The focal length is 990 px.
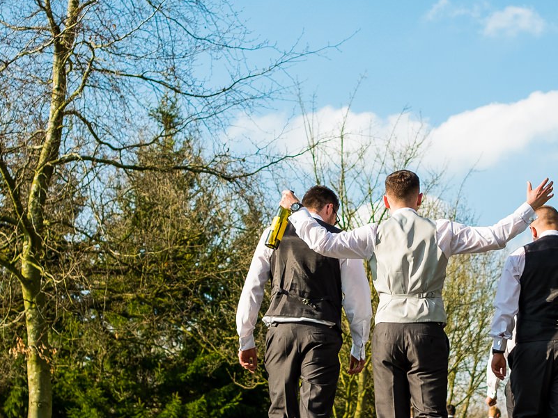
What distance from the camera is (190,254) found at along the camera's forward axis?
13049 millimetres

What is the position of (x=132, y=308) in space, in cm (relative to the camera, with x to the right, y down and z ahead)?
(-185, 129, 1295)

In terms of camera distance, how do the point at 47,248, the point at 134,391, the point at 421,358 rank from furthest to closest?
the point at 134,391 → the point at 47,248 → the point at 421,358

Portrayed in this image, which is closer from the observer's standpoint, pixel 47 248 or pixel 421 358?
pixel 421 358

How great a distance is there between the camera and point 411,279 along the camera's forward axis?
6.87m

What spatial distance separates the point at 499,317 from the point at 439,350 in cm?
61

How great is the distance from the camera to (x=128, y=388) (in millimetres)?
29729

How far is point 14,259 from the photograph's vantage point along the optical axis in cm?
1276

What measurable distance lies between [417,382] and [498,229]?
120cm

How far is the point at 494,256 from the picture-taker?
28.5m

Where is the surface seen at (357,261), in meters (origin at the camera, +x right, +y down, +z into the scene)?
(0.58, 0.39, 7.24)

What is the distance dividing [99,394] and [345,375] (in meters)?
10.0

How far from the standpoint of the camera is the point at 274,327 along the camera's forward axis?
23.4 ft

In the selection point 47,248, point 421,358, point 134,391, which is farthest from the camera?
point 134,391

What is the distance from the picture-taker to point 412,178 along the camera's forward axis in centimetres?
722

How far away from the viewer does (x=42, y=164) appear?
11.9 meters

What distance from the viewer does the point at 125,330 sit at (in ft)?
43.6

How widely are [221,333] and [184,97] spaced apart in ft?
11.3

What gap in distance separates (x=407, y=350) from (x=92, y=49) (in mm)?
6251

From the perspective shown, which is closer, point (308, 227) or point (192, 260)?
point (308, 227)

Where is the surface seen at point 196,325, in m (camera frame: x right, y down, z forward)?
(-1.10, 1.59, 13.51)

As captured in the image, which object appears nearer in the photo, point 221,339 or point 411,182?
point 411,182

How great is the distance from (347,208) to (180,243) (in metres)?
11.5
